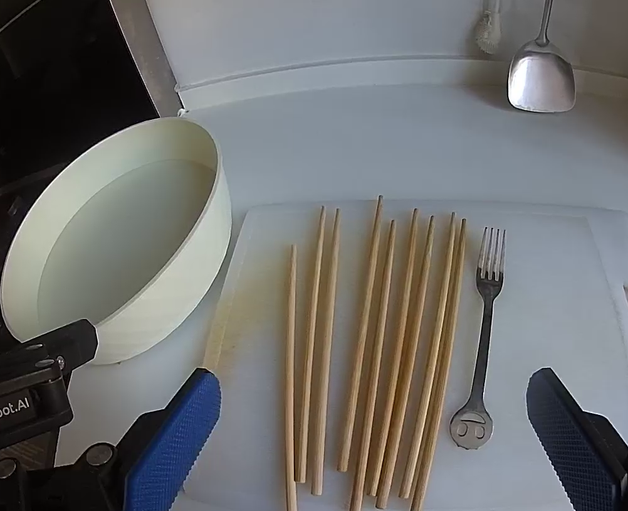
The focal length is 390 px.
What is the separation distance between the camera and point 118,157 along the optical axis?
43.9cm

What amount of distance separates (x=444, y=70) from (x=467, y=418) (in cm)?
45.1

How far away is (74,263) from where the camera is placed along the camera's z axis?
1.248ft

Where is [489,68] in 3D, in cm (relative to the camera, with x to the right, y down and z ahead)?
(23.4, -26.7, 45.4)

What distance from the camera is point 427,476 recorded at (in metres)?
0.205

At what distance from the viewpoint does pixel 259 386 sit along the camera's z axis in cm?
27.1

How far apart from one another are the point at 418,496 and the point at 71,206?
1.618 ft

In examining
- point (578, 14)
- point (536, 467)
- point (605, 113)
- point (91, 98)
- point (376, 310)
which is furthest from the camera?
point (91, 98)

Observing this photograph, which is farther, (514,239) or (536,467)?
(514,239)

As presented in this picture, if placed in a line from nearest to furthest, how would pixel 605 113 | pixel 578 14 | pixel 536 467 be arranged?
pixel 536 467 < pixel 578 14 < pixel 605 113

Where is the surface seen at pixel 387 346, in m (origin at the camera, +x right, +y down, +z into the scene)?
(0.052, 0.064, 0.265)

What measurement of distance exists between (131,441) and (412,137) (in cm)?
41.8

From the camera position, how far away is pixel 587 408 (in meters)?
0.204

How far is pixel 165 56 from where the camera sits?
502 millimetres

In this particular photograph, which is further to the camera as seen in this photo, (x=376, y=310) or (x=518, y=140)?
(x=518, y=140)

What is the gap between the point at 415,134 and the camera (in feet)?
1.386

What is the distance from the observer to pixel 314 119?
0.477m

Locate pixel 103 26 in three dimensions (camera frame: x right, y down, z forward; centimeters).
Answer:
(-28.6, -29.5, 38.2)

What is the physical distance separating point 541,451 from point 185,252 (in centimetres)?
28.9

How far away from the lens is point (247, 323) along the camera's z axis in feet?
1.001

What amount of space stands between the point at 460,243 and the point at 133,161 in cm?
40.0

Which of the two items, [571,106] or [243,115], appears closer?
[571,106]

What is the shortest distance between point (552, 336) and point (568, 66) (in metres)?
0.355
